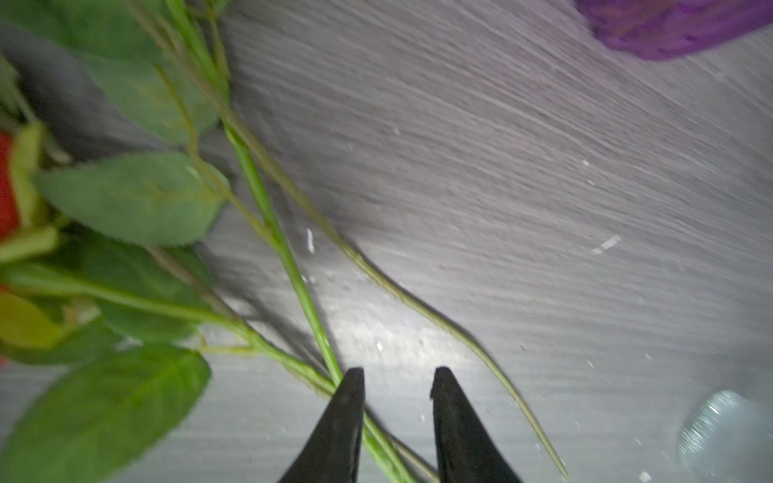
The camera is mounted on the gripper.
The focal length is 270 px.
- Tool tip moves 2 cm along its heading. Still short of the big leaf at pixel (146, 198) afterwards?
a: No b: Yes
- b
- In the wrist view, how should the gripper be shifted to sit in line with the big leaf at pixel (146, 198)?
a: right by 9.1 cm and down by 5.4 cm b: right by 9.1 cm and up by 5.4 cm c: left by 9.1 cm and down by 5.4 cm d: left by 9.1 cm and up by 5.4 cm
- d
